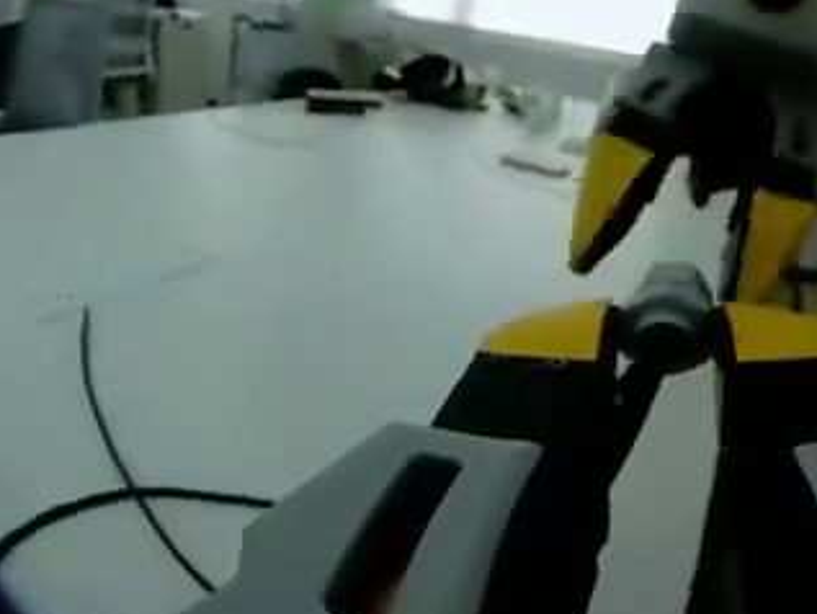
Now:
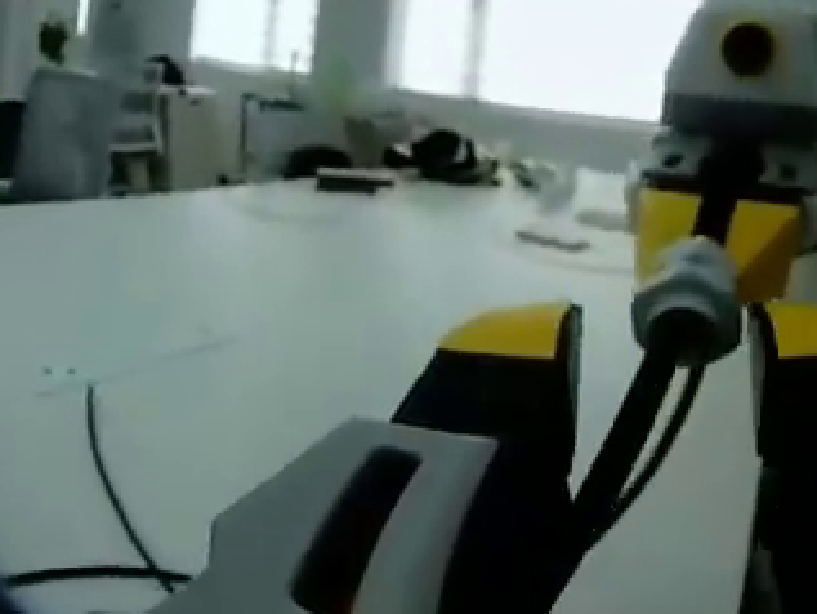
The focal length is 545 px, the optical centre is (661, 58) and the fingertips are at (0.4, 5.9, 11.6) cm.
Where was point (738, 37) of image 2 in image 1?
out of view
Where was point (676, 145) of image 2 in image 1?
[663, 71]
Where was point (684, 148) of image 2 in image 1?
[673, 74]
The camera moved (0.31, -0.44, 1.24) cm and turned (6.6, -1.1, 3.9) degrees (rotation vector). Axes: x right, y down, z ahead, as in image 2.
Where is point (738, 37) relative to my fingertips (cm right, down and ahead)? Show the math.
In image 1: out of view, so can't triangulate
Depth ≈ 25.0 cm
Right of the camera = (x − centre x) × depth / focal length = (738 − 661) × 25.0 / 545 = 3.5 cm
Down from the camera = (y − centre y) × depth / focal length = (37 − 58) × 25.0 / 545 = -1.0 cm
From the fingertips = (right, down, depth) − fingertips = (3.5, -1.0, 25.0) − (0.4, 5.9, 11.6) = (3.1, -6.9, 13.4) cm
Between the fingers? no
